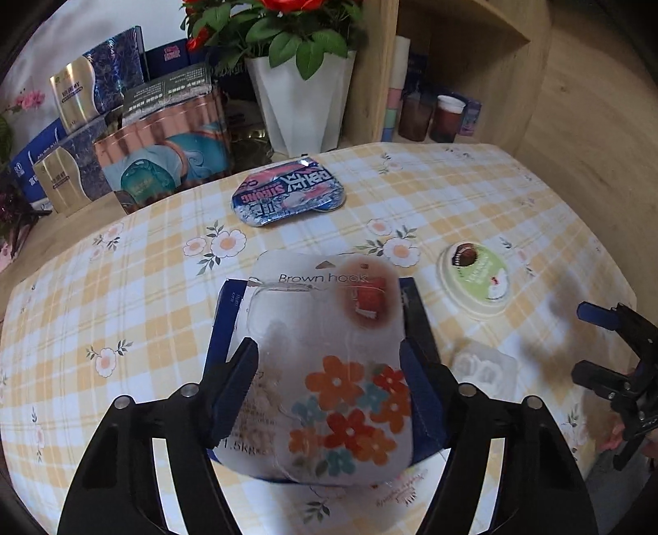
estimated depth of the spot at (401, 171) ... 343 millimeters
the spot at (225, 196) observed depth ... 293 millimeters
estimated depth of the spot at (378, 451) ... 109 millimeters
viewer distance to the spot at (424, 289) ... 219 millimeters
